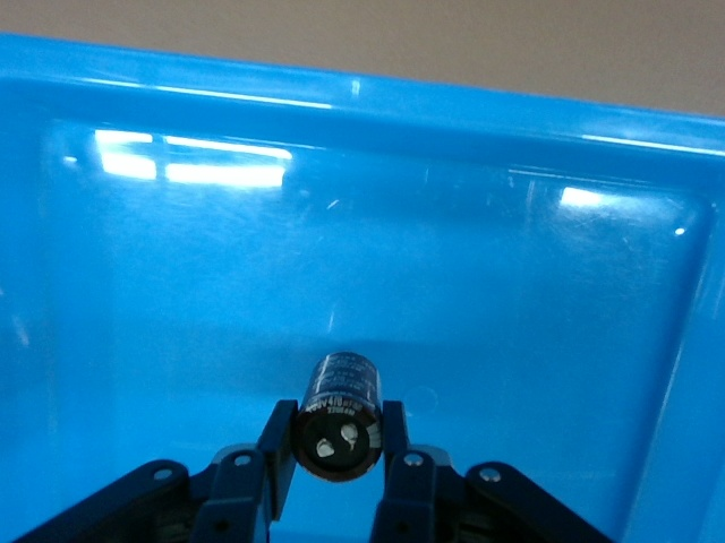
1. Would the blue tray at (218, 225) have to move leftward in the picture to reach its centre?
no
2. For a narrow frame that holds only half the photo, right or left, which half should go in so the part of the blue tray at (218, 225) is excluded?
right
